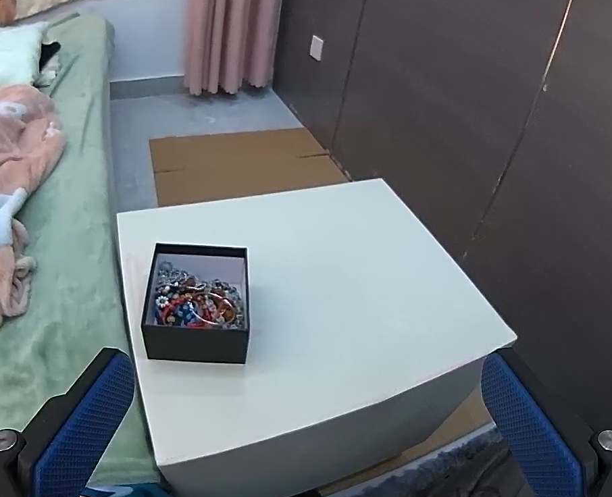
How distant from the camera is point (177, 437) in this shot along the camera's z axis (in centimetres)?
34.8

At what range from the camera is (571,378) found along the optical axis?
760 mm

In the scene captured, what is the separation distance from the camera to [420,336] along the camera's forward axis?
481 millimetres

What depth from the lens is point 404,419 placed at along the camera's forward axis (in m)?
0.510

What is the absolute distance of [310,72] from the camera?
164.8cm

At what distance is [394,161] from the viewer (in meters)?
1.253

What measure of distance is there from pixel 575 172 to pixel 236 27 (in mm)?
1512

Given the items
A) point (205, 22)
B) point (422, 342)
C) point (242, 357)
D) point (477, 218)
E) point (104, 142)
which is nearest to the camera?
point (242, 357)

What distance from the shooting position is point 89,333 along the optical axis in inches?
16.28

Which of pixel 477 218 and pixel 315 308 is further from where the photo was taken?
pixel 477 218

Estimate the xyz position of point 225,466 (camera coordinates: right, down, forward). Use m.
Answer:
(-0.082, 0.223, 0.378)

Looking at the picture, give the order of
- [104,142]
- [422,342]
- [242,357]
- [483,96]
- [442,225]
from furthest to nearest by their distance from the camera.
[442,225]
[483,96]
[104,142]
[422,342]
[242,357]

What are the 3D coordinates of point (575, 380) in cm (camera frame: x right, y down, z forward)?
(59.4, 30.0, 75.0)

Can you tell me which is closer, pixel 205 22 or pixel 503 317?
pixel 503 317

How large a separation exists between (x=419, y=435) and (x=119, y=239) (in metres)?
0.565

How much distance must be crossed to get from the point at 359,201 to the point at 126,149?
1.173m

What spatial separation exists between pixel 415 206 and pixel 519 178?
39.8 cm

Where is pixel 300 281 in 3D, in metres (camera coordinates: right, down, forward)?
(-0.006, 0.042, 0.524)

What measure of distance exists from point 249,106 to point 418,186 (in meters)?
1.059

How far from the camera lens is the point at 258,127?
1744 mm

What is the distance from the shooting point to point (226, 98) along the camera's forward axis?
75.66 inches

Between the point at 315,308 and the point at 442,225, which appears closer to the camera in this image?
the point at 315,308

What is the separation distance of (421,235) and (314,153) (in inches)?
42.59
